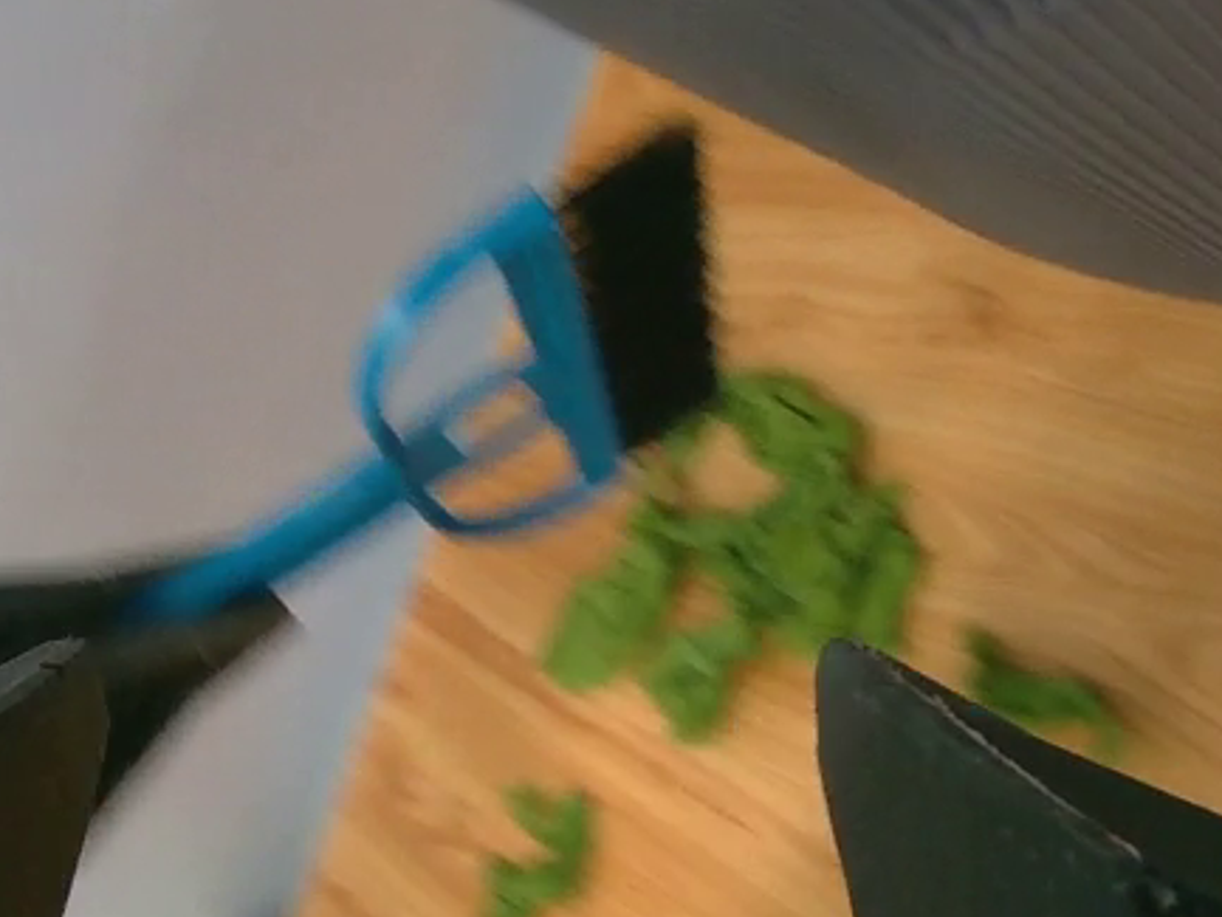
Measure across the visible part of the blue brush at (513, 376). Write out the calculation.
Actual size ≈ 13.3 cm
Edge pixels: (193, 616), (703, 234)
Size in pixels = √((703 − 193)² + (616 − 234)²) = 637 px
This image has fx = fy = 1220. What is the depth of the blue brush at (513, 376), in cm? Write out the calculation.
Distance = focal length × actual size / size in pixels = 1220 × 13.3 / 637 = 25.5 cm
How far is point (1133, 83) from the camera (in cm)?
23.3
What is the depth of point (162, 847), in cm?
73.0
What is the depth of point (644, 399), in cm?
27.7
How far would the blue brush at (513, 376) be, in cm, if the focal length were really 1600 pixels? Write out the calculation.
Distance = focal length × actual size / size in pixels = 1600 × 13.3 / 637 = 33.4 cm
